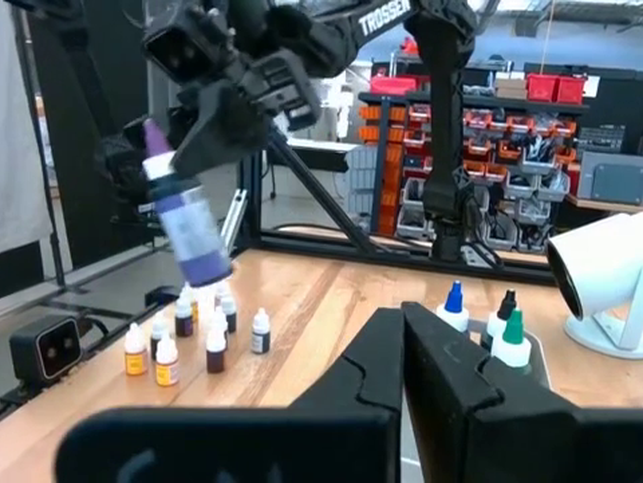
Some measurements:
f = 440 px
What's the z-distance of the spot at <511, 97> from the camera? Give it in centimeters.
about 207.7 cm

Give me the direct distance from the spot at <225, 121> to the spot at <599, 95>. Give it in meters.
about 4.500 m

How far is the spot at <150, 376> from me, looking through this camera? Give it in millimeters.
about 421 mm

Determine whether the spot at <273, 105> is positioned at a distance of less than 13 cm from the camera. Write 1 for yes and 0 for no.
0

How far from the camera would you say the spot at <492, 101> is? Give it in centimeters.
about 209.7 cm

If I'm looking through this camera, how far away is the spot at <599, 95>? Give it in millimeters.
about 3761 mm

